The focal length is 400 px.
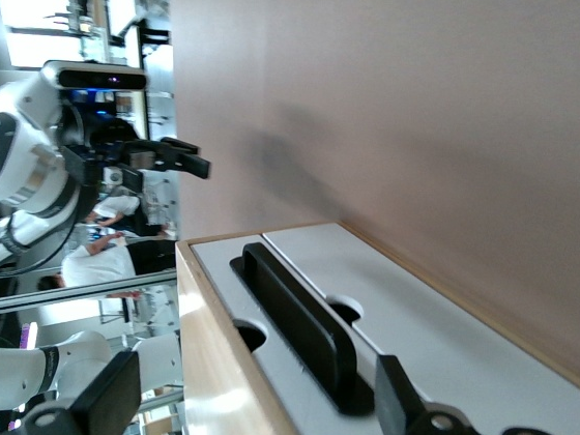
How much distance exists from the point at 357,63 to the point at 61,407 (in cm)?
41.6

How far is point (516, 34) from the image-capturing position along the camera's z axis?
0.272 m

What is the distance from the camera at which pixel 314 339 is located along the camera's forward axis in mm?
265

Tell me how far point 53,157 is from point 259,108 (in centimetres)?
33.1

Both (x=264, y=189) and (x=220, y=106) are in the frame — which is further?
(x=220, y=106)

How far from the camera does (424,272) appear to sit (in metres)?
0.381

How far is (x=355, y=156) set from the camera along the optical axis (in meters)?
0.460

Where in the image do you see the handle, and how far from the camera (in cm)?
(295,313), 29.1 cm

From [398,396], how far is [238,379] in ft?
0.535

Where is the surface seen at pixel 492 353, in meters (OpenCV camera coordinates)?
(0.139, 0.094, 0.274)

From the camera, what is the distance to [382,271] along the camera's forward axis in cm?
37.6

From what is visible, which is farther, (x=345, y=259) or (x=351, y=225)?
(x=351, y=225)

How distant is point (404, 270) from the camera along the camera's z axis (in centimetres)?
37.9

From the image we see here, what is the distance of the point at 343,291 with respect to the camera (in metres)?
0.341

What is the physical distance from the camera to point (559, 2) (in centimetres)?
24.4

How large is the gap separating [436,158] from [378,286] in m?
0.123

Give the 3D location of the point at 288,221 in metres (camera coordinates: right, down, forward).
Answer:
(-0.003, 0.006, 0.645)

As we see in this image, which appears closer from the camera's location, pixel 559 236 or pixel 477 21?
pixel 559 236
